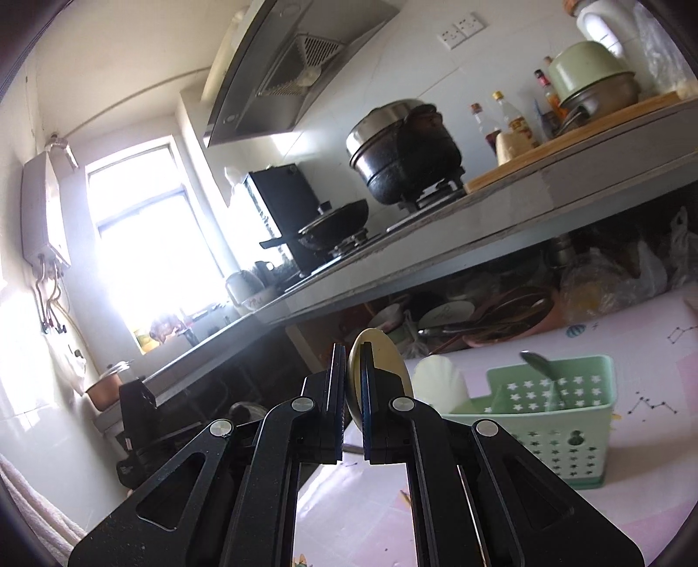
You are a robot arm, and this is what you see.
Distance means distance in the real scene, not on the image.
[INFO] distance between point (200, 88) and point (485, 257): 98.9 in
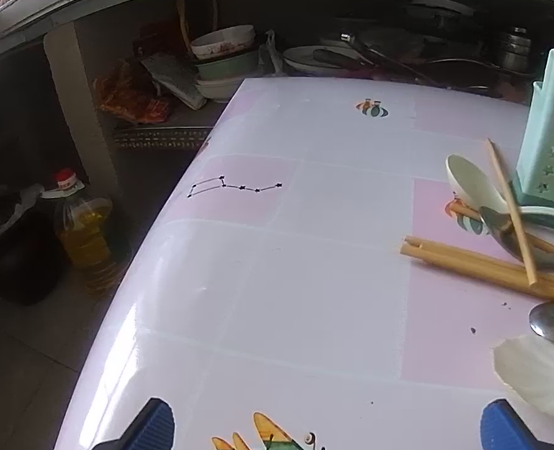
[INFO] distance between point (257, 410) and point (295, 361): 1.3 in
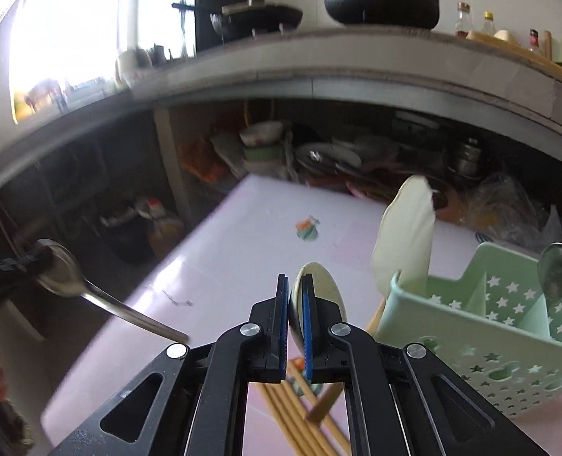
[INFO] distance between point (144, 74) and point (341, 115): 34.6 in
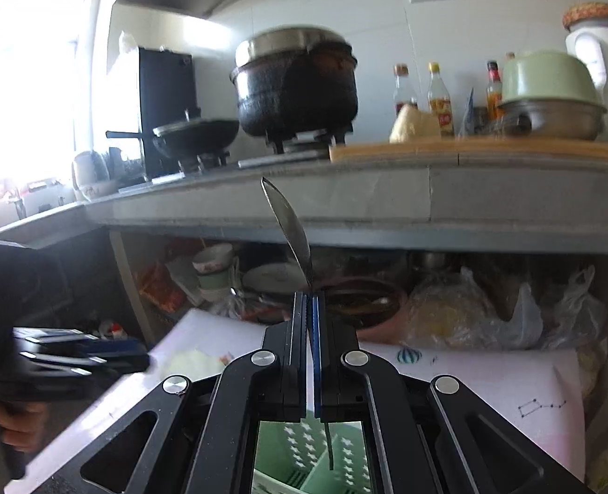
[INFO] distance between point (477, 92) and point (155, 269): 47.6 in
